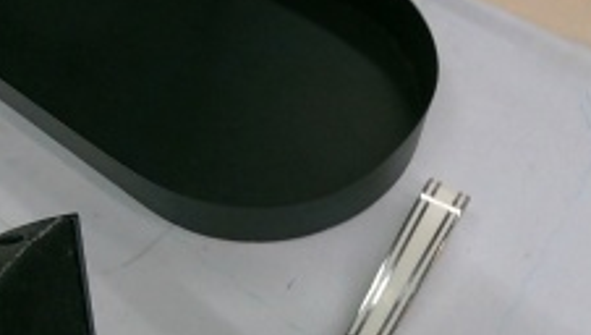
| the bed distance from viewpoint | No bed visible. |
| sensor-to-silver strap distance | 0.215 metres. |
